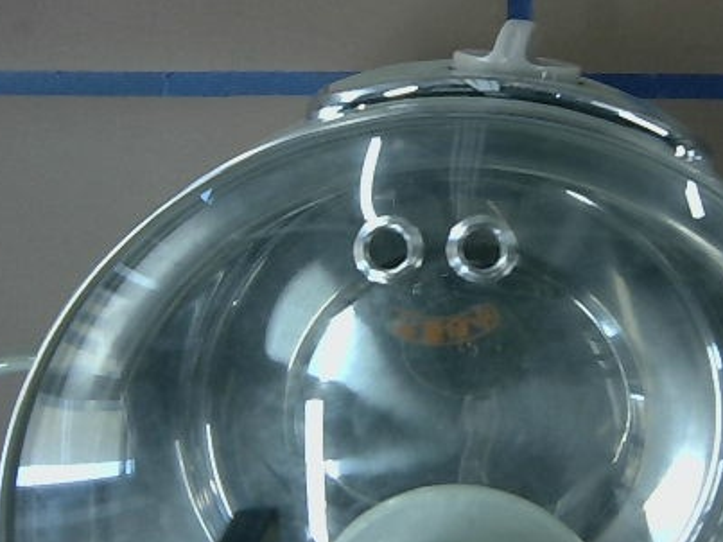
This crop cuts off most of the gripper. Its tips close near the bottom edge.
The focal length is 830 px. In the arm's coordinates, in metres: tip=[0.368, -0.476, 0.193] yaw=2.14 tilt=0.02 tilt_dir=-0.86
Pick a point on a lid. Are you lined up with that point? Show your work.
Lid: pixel (479, 338)
Where the gripper would land: (513, 377)
Offset right in the image: about -0.010 m
Offset up in the image: about 0.014 m
Image right, in the arm's axes = (cos(yaw), sin(yaw)) = (cos(2.14), sin(2.14)) = (-0.539, 0.842)
Image up, in the arm's axes = (-sin(yaw), cos(yaw)) = (-0.842, -0.539)
Move = offset right * image right + offset up * image up = -0.010 * (-0.539, 0.842) + 0.014 * (-0.842, -0.539) = (-0.006, -0.016) m
Target = tip + move = (0.368, -0.476) + (-0.006, -0.016) = (0.362, -0.492) m
Length of the move = sqrt((-0.006)^2 + (-0.016)^2) = 0.017 m
Lined up (within 0.02 m)? 0.017 < 0.02, so yes
